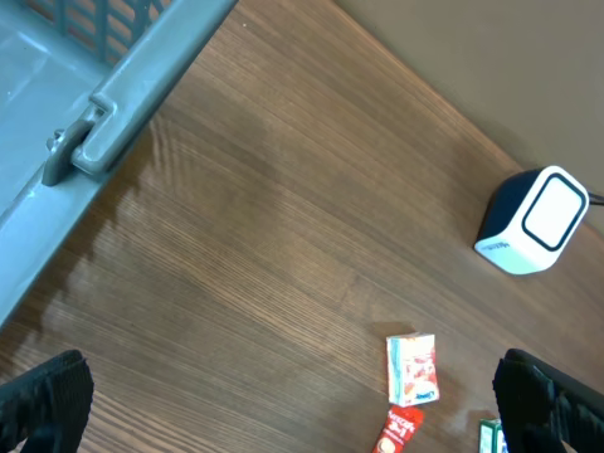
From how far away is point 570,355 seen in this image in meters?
0.578

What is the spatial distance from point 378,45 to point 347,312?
338mm

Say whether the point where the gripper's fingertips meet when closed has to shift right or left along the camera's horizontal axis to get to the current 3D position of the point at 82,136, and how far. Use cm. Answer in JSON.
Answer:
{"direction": "left", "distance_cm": 10.4}

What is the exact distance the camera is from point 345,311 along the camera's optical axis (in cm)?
45.1

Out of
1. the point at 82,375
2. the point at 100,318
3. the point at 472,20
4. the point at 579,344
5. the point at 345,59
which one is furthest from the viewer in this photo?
the point at 579,344

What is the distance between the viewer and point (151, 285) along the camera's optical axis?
37.8 cm

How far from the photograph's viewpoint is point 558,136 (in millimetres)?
528

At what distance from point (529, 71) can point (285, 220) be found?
33.1cm

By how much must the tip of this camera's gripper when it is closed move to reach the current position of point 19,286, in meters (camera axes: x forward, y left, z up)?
(0.102, 0.137, 0.005)

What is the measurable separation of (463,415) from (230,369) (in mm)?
296

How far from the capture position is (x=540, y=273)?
0.578m

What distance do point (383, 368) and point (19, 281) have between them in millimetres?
372

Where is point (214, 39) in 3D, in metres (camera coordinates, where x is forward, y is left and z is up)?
(0.438, 0.094, 0.202)

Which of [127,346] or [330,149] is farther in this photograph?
[330,149]

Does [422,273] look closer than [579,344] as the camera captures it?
Yes

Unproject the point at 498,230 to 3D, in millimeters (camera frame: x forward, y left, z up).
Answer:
(498, -239, -5)

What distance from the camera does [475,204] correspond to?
1.800ft

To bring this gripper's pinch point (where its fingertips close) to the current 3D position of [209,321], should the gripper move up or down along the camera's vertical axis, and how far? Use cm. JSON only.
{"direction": "down", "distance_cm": 5.8}

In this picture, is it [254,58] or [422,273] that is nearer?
[254,58]

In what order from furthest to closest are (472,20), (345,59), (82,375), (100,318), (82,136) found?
1. (345,59)
2. (472,20)
3. (100,318)
4. (82,136)
5. (82,375)

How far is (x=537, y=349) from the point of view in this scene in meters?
0.555

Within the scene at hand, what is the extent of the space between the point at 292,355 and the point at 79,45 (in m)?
0.361

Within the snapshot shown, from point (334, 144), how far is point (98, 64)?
255 mm

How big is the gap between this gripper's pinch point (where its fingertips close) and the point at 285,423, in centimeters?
35.2

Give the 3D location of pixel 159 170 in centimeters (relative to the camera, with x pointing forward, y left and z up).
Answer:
(39.6, 13.9, 5.4)

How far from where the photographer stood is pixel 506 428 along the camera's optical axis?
0.298 ft

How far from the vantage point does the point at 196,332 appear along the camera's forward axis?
387 mm
